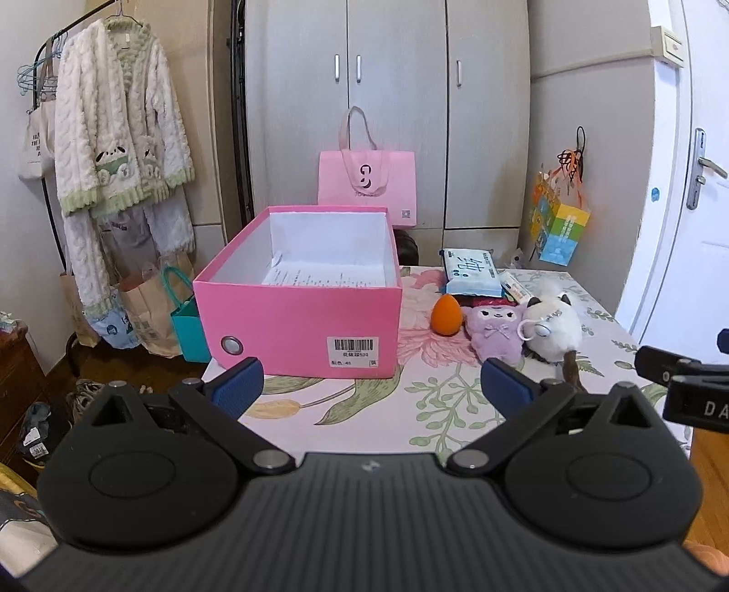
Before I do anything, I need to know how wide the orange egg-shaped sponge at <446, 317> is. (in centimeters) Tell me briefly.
The orange egg-shaped sponge at <446, 317> measures 3.9 cm across.
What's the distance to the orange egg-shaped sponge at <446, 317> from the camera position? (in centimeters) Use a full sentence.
The orange egg-shaped sponge at <446, 317> is at a depth of 40.6 cm.
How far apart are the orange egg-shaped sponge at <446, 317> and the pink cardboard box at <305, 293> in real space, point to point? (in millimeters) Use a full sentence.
The straight-line distance between the orange egg-shaped sponge at <446, 317> and the pink cardboard box at <305, 293> is 188 mm.
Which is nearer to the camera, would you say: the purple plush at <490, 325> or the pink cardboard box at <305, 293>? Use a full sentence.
When the purple plush at <490, 325> and the pink cardboard box at <305, 293> are compared by distance to the camera, the closer is the pink cardboard box.
